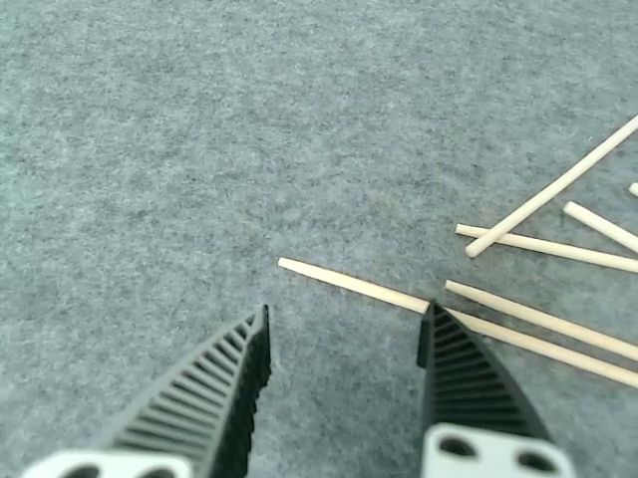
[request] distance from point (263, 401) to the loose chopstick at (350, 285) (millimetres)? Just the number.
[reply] 59
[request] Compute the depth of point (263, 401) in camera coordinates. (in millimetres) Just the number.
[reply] 175
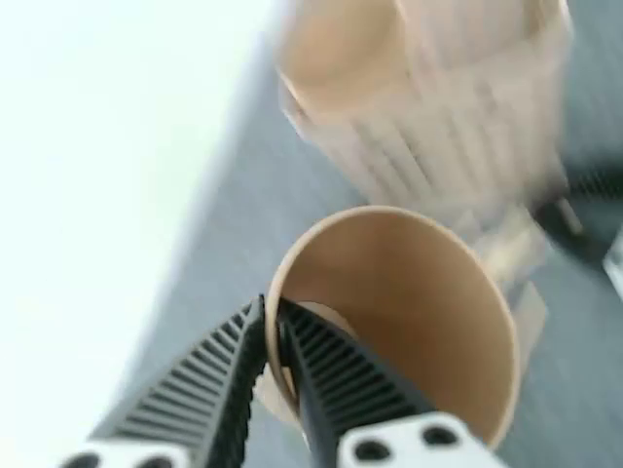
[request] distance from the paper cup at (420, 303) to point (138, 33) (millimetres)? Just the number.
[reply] 386
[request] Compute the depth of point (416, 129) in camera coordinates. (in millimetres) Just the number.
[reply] 264
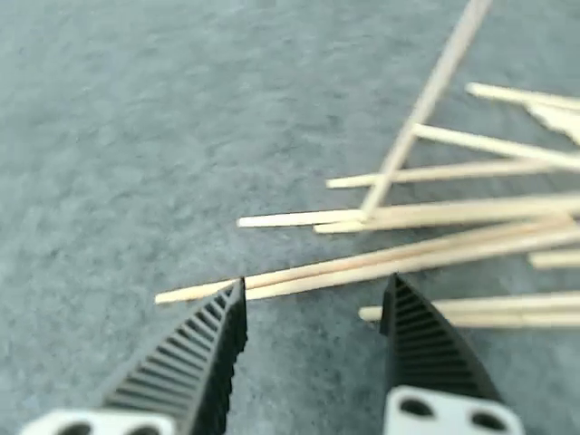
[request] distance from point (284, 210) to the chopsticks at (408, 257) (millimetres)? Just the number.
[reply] 63
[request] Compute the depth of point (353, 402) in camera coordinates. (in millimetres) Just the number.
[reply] 163
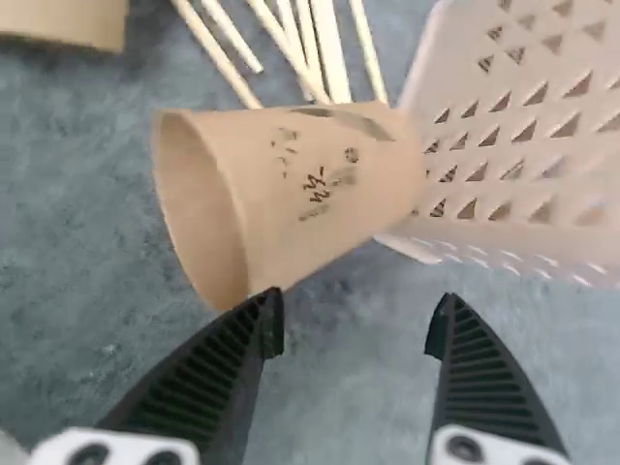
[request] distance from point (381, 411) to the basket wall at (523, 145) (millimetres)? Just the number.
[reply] 154
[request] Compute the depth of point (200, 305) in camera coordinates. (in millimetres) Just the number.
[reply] 183
